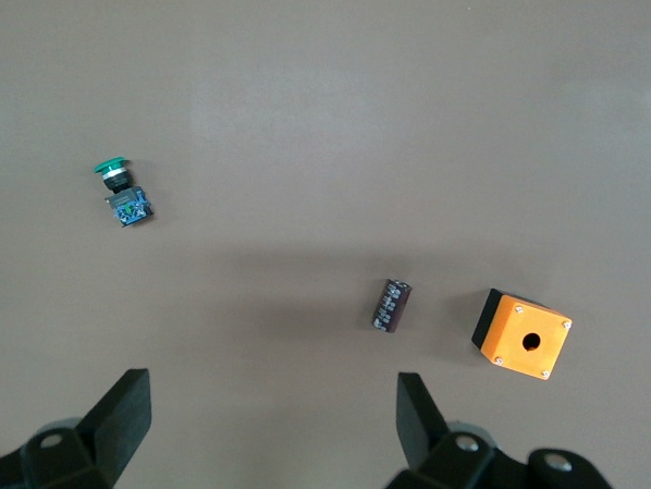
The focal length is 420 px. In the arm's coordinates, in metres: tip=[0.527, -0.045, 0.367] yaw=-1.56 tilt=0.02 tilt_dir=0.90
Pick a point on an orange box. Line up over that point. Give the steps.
Orange box: pixel (521, 333)
Spot straight below the gripper: (298, 246)
Gap right in the picture ≈ 0.257 m
Gap up in the picture ≈ -0.096 m
Picture right, in the arm's axes = (cos(yaw), sin(yaw)) = (cos(-1.56), sin(-1.56)) = (0.011, -1.000)
Picture up, in the arm's axes = (-sin(yaw), cos(yaw)) = (1.000, 0.011)
Move = gap right × picture right + gap up × picture up = 0.257 × (0.011, -1.000) + (-0.096) × (1.000, 0.011) = (-0.093, -0.258) m
Target = tip + move = (0.527, -0.045) + (-0.093, -0.258) = (0.434, -0.303) m
Length of the move = √((-0.093)² + (-0.258)²) = 0.274 m
Lined up to begin with (within 0.02 m)? 0.274 ≥ 0.02, so no
